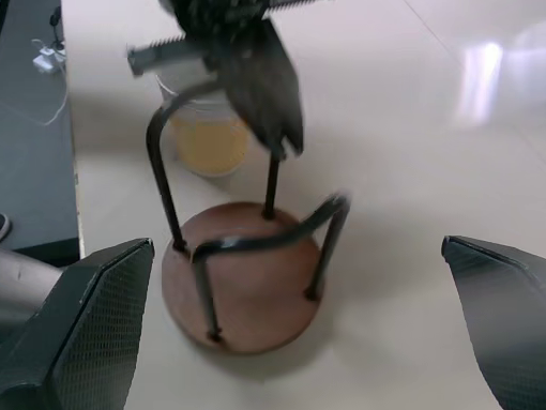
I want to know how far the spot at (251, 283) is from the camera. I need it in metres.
0.275 m
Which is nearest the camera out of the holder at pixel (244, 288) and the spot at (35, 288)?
the holder at pixel (244, 288)
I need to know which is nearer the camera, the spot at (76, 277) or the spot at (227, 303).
the spot at (76, 277)
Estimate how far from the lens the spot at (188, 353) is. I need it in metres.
0.252 m
